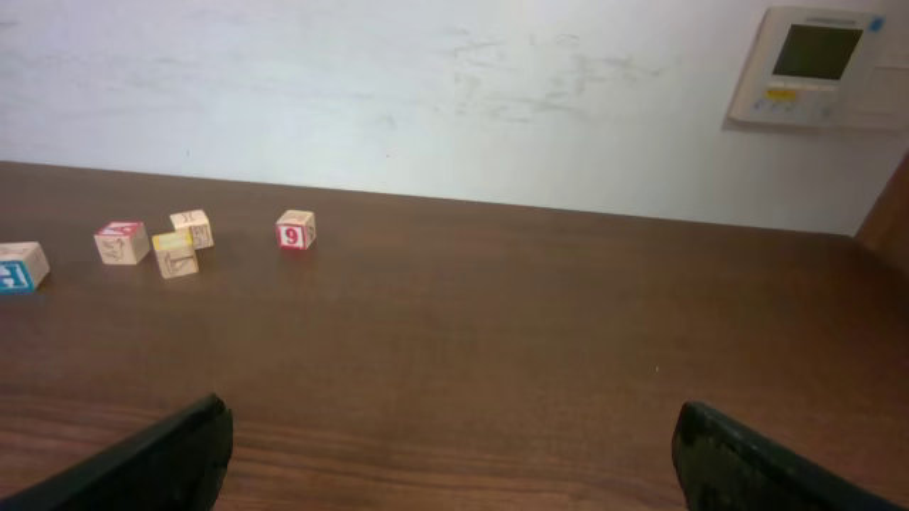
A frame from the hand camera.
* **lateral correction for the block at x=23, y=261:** Left
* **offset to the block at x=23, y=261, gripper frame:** Left: 0.350 m; down: 0.089 m; forward: 0.262 m
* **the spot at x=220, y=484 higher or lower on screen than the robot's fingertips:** Lower
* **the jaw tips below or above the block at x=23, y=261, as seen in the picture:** Below
